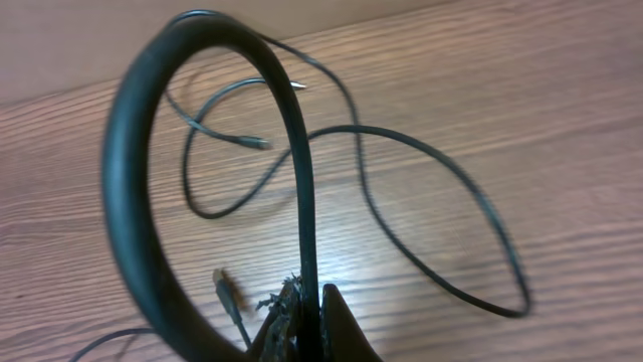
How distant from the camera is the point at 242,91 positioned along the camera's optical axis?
1.124 ft

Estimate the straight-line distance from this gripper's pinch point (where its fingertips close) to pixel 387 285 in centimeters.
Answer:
17.9

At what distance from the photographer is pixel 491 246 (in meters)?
0.26

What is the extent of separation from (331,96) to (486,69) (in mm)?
152

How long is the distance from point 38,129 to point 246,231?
0.928 feet

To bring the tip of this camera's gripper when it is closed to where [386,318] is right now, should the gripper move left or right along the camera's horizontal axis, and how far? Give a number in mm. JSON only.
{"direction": "right", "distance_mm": 52}

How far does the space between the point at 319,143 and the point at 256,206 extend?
0.08 m

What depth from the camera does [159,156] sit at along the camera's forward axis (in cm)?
33.0

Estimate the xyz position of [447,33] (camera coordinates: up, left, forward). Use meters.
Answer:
(0.149, -0.132, 0.332)

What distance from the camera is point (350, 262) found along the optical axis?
0.880 feet

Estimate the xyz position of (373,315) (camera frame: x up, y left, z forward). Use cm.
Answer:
(-10.6, -4.2, 25.2)

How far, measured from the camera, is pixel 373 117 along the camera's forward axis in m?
0.31

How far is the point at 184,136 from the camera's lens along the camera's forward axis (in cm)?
33.3

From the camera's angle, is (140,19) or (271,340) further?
(140,19)

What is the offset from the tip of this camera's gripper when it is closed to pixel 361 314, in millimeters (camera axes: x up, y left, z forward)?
(-71, -33, 159)

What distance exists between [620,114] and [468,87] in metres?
0.13

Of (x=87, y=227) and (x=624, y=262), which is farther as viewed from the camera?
(x=87, y=227)

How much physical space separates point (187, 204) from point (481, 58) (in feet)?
1.04

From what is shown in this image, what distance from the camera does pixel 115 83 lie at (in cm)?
37.2

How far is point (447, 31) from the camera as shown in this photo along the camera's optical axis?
33.3 centimetres

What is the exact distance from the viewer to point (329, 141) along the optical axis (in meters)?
0.31

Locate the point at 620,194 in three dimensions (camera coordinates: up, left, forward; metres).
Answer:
(-0.012, -0.240, 0.257)

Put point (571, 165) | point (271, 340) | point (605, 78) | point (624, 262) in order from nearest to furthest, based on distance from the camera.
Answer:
point (271, 340) < point (624, 262) < point (571, 165) < point (605, 78)

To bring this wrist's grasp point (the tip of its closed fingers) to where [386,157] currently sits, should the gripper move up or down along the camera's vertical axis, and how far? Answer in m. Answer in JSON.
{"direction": "up", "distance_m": 0.054}

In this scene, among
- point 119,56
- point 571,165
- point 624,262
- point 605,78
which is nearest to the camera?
point 624,262

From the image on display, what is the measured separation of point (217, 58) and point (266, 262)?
23.2 centimetres

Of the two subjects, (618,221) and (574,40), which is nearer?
(618,221)
